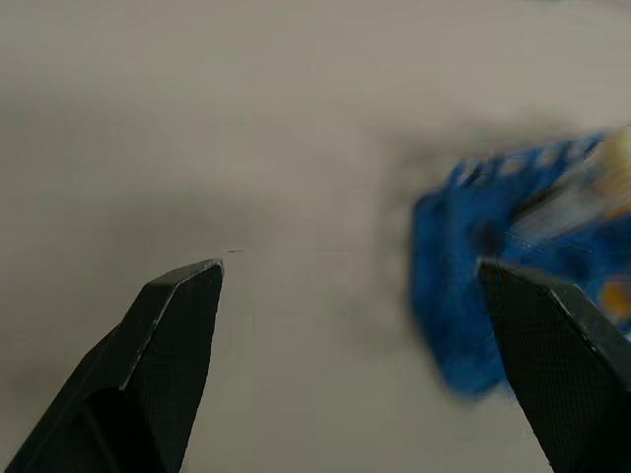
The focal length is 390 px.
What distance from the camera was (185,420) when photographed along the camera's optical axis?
75 millimetres

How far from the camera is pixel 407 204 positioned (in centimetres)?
26.6

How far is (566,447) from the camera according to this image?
0.067 metres

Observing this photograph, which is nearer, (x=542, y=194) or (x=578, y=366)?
(x=578, y=366)

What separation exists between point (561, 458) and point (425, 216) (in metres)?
0.193

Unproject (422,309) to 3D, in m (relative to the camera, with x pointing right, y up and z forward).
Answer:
(0.063, -0.042, 0.227)

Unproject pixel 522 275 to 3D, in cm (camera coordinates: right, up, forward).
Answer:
(4.4, -0.8, 8.3)

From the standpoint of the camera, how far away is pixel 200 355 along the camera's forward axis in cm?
8.6

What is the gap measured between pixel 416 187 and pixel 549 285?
205 mm

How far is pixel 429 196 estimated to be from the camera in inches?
10.37

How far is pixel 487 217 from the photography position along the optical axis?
247 millimetres

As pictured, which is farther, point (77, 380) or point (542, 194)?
point (542, 194)

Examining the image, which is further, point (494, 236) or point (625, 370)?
point (494, 236)

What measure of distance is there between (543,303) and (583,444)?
0.080ft

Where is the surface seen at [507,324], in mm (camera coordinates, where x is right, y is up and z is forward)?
(43, -20, 87)

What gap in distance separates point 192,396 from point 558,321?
7.2cm

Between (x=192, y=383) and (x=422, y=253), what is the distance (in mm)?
185

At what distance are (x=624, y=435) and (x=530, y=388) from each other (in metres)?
0.021

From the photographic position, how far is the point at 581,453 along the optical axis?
6.4 centimetres

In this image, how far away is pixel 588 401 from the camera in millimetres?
63

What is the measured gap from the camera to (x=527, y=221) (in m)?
0.234
